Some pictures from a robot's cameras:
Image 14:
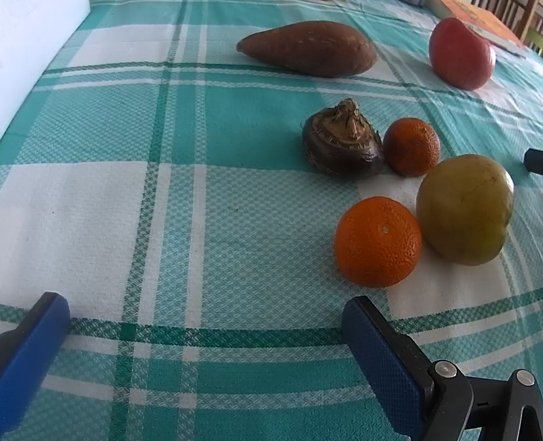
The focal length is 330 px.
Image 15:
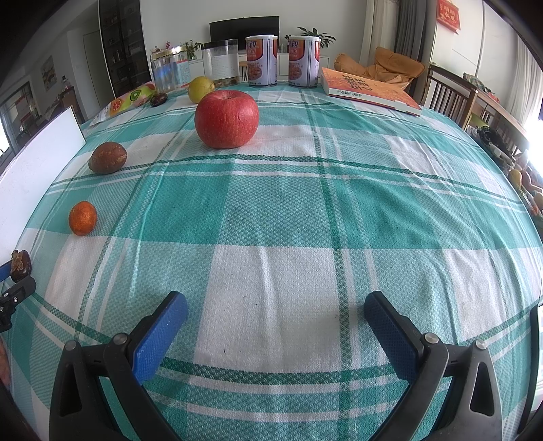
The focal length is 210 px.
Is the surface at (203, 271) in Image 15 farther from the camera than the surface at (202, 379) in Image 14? yes
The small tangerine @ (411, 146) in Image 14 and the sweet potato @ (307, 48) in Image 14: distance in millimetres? roughly 94 mm
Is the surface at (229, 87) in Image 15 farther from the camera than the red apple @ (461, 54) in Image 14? yes
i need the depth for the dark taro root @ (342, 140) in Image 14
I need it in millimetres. roughly 143 mm
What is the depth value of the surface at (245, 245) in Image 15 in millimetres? roughly 132 mm
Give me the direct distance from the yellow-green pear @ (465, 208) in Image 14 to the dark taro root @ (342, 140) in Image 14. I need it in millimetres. roughly 62 mm
